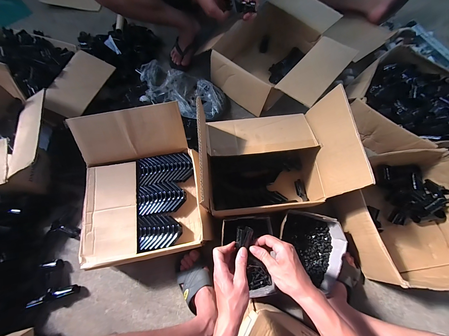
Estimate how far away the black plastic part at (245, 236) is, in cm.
43.1
